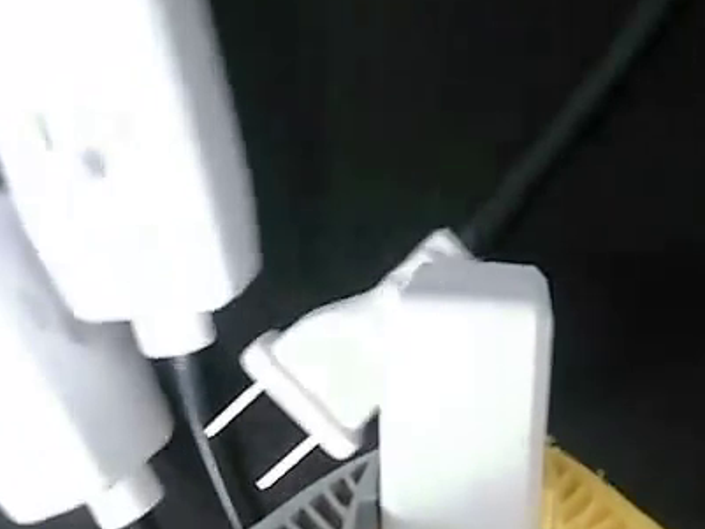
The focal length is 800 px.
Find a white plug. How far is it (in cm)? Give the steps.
Pixel: (90, 58)
Endpoints: (9, 185), (237, 127)
Span in pixels = sqrt((237 - 9)^2 + (185 - 127)^2) = 235 px
True span: about 3.5 cm
Depth = focal length * true span / span in pixels = 800 * 3.5 / 235 = 11.9 cm
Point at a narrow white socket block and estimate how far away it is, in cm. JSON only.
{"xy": [470, 340], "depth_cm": 9.8}
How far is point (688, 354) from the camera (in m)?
0.135
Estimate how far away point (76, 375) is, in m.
0.126
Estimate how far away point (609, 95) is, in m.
0.126
